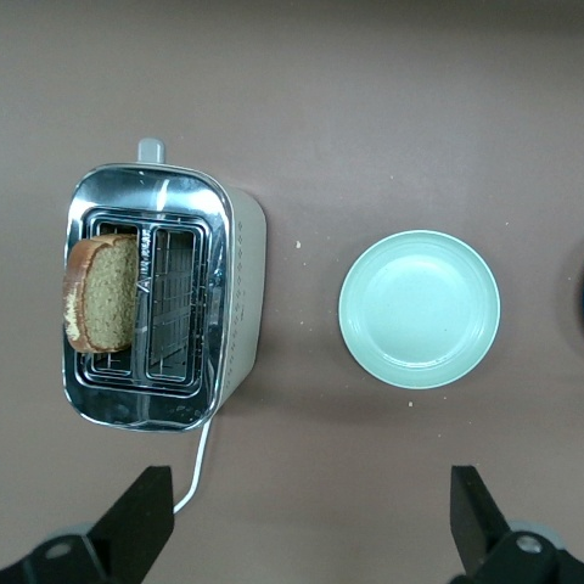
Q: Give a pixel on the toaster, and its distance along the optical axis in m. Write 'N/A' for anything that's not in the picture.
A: (236, 281), 0.45 m
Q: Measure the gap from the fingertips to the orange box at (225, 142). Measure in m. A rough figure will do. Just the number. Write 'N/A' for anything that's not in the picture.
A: N/A
